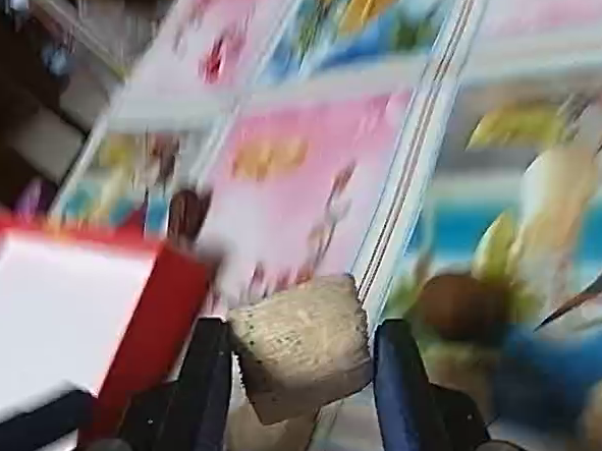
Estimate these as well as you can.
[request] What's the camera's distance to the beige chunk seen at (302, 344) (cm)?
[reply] Around 11 cm
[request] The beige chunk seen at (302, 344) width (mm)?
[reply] Around 25 mm
